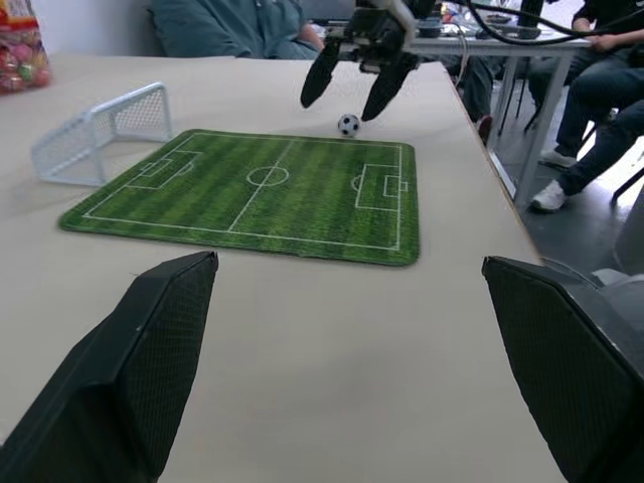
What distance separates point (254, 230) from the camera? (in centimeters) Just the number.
24.3
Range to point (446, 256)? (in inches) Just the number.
8.8
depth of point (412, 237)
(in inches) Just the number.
9.4
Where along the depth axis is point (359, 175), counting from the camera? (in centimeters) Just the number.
31.2
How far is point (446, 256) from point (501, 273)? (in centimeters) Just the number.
13.3
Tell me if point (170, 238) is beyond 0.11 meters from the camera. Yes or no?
yes
